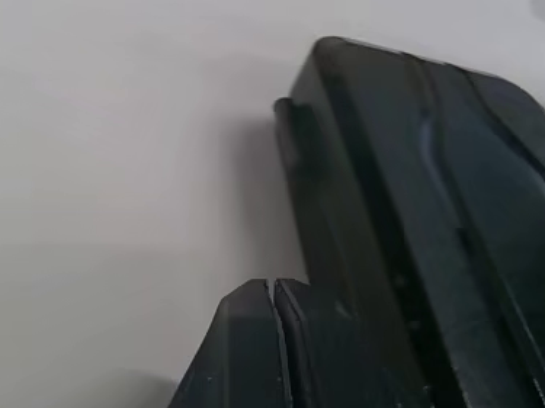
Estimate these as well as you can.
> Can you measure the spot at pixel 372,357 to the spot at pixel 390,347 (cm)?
~3.1cm
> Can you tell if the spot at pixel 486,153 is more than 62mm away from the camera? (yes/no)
yes
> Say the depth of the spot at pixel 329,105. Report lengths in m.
Approximately 0.138m.
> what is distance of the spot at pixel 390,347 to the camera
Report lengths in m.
0.099m from the camera.
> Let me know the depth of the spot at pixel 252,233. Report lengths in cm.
Depth: 14.2cm.
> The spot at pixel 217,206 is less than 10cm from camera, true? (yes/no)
no
